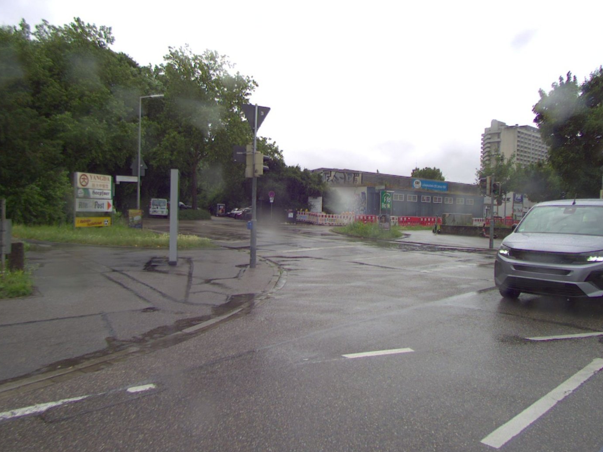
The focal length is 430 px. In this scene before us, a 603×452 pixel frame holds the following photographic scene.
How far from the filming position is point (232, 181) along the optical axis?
72222 mm

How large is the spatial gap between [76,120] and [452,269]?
112ft

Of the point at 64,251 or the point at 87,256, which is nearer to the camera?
the point at 87,256

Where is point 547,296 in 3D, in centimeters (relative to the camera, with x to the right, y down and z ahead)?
(411, 113, 747)

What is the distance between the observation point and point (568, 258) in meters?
6.89

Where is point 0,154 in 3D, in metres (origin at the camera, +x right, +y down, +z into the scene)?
(-15.56, -3.54, 21.69)

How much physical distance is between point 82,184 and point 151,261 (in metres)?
9.46

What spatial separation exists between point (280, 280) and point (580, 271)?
574 cm

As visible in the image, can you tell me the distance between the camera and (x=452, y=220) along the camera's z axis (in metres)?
32.8

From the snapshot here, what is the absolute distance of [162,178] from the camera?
57032 millimetres

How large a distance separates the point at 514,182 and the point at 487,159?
3485 mm

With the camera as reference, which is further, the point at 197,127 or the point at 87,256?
the point at 197,127

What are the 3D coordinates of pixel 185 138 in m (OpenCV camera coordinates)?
(-11.54, -8.38, 42.32)

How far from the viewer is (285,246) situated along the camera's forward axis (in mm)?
17759

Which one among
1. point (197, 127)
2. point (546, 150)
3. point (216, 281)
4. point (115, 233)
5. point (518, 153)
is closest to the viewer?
point (216, 281)

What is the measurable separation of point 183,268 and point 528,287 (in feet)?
24.5

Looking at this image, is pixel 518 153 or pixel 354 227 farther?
pixel 518 153

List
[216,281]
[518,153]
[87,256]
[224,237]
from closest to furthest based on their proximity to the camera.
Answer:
[216,281] → [87,256] → [224,237] → [518,153]

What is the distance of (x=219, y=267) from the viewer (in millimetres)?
11089

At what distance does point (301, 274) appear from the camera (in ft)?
35.8

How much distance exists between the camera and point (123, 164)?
1462 inches

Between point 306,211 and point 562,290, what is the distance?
38.1m

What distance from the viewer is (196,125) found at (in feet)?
138
